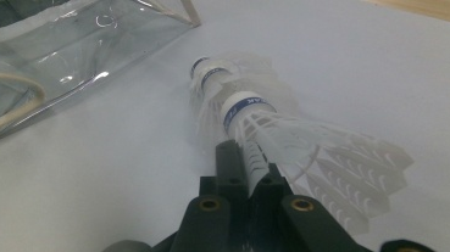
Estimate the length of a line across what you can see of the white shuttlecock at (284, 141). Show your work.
True size ≈ 14.2 cm
Opposite edges: (193, 83), (388, 208)
Size in the image = √((388 - 193)² + (208 - 83)²) = 232 px
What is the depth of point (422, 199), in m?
0.145
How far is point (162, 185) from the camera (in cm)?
17.5
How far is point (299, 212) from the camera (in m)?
0.068
